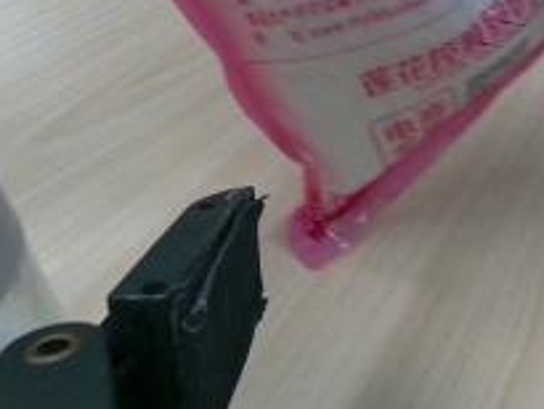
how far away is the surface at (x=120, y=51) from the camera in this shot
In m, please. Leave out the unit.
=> 0.267
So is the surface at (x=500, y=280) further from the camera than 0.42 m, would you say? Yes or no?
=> No.
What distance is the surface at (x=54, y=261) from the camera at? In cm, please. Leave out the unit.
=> 18.6
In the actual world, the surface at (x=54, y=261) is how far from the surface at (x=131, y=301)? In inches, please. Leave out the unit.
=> 5.0
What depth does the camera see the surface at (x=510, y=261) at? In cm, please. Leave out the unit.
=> 17.4
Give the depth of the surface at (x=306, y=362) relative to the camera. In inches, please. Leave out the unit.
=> 6.2
